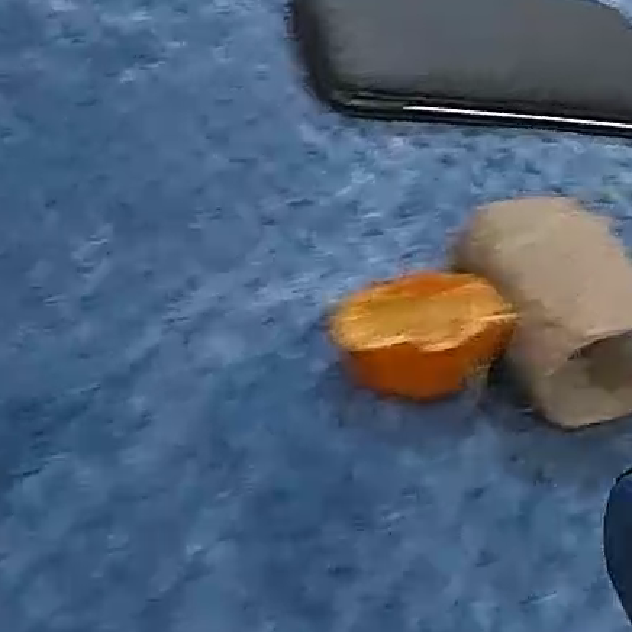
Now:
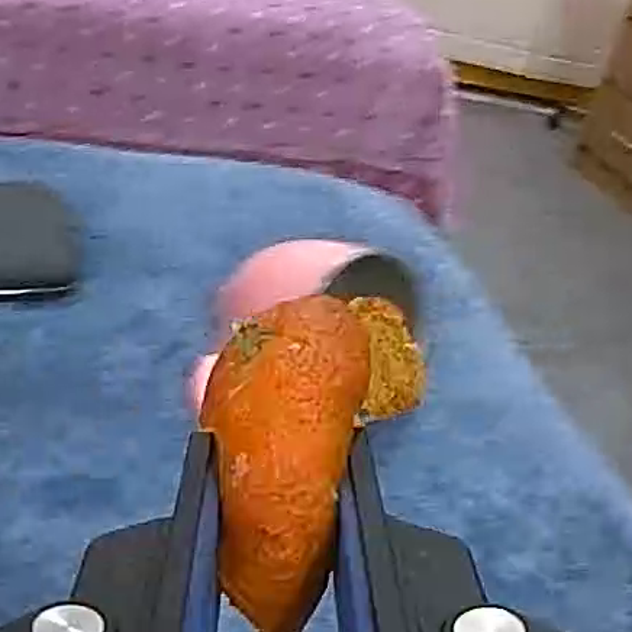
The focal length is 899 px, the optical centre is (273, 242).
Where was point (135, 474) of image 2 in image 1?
out of view
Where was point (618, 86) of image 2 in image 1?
out of view
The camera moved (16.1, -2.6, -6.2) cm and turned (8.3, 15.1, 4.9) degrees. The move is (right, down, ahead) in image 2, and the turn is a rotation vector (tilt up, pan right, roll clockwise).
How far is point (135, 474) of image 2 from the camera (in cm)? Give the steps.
Same point in image 1: out of view, so can't triangulate
Depth by eye ≈ 33.6 cm
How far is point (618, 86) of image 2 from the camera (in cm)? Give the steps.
Same point in image 1: out of view, so can't triangulate
Depth by eye ≈ 232.0 cm
